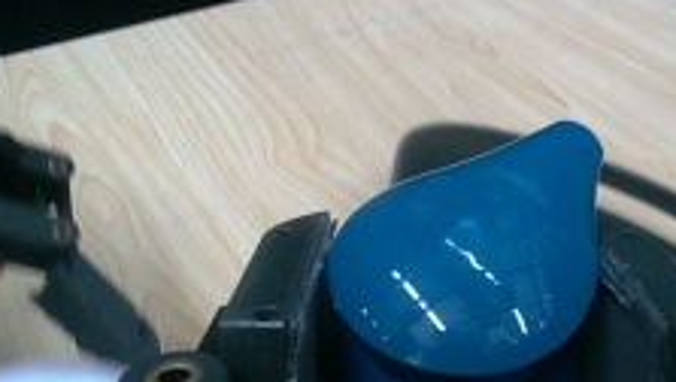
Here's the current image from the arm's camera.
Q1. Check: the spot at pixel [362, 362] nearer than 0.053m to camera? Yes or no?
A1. No

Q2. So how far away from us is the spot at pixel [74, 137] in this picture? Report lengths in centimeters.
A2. About 39.3cm from the camera.

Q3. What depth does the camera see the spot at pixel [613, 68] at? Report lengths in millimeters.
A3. Estimated at 450mm.

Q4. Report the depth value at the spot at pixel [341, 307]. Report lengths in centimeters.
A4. Around 8.1cm.

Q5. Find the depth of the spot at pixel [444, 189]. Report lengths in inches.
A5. Depth: 3.4in.

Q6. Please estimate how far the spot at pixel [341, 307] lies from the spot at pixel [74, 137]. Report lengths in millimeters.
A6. Best guess: 350mm.

